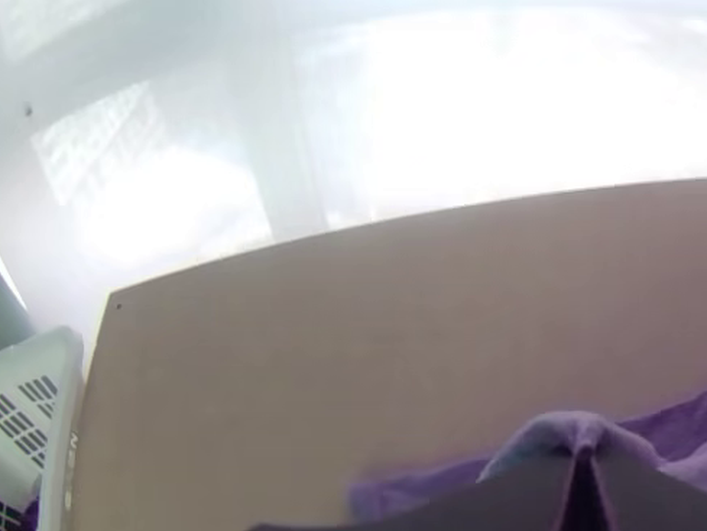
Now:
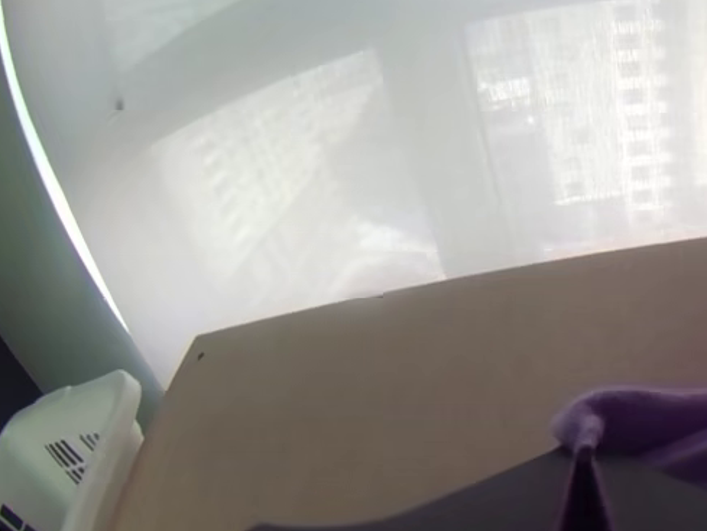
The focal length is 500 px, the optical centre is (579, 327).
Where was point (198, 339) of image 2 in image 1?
[113, 295]
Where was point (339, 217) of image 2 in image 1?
[193, 188]
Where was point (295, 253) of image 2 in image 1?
[159, 218]
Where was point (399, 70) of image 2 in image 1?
[242, 78]
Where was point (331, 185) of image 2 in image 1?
[188, 165]
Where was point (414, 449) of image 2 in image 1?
[266, 342]
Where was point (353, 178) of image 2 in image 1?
[205, 159]
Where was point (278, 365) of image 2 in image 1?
[179, 305]
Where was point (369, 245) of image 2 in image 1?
[215, 208]
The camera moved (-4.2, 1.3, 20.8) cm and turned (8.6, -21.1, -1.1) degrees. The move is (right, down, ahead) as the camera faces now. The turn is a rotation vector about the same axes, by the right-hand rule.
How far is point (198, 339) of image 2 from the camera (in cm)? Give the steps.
Match in image 1: (113, 295)
Lens distortion: too large to triangulate
Depth by eye ~ 29.9 cm
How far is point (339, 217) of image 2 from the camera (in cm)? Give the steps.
Match in image 1: (193, 188)
Lens distortion: too large to triangulate
Depth by eye ~ 50.7 cm
